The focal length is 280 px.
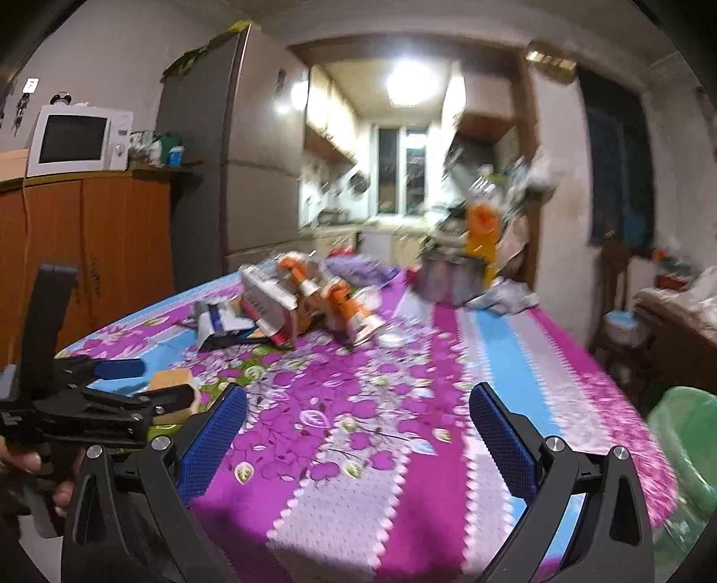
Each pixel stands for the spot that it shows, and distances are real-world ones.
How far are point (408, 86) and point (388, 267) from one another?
2632 millimetres

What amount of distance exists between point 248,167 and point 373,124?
3014 mm

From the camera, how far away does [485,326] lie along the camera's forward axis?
398mm

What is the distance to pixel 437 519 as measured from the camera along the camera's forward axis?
11.7cm

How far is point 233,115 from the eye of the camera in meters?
0.757

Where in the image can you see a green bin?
[686,440]

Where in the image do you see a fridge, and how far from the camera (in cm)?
(251, 180), 95.4 cm

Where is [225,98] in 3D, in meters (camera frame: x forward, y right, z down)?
(0.742, -0.515, -0.803)

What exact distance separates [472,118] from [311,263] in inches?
70.42

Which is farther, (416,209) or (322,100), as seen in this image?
(416,209)

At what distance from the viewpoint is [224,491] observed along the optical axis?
5.01 inches

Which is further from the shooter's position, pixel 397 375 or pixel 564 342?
pixel 564 342

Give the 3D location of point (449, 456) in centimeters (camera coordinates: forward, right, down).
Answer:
(16.6, 6.3, 10.5)

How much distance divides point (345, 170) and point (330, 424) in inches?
144.70

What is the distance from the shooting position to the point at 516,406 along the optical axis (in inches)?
8.33

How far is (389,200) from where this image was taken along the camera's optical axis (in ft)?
11.527

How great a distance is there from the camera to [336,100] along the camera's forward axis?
2.190 m

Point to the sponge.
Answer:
(170, 379)

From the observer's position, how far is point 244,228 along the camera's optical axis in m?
0.978

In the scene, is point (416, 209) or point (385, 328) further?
point (416, 209)

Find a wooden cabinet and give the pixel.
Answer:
[90, 242]
